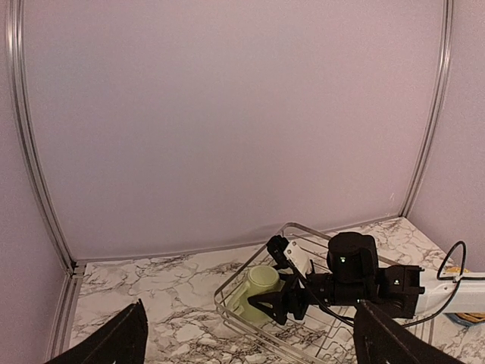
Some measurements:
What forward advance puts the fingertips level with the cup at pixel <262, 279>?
Still 27.1 cm.
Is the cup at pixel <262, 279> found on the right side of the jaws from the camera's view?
Yes
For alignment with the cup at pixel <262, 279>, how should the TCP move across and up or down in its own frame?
Shift 2.6 cm right and 25.0 cm down.
